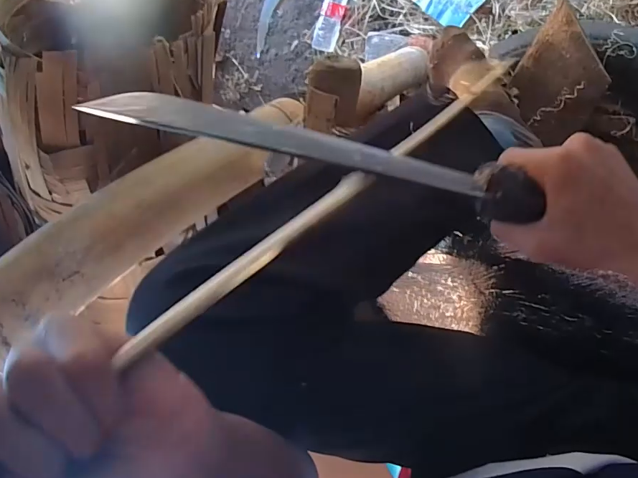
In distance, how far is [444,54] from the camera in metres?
0.521

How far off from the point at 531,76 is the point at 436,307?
1.040ft

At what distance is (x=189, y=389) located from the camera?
16.3 cm

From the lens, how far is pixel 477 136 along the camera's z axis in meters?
0.409

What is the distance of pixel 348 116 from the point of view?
512 mm

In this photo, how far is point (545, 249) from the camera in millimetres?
245

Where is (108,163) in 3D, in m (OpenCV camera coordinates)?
(-0.240, -0.075, 0.445)

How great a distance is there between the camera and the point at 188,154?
1.528 ft

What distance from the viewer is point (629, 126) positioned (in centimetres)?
47.1

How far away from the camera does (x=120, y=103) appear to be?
0.245 meters

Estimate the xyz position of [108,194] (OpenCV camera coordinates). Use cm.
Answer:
(-21.0, -3.7, 39.3)

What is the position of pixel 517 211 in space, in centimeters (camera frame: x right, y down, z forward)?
(11.8, -1.6, 24.4)

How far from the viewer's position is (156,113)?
247 mm
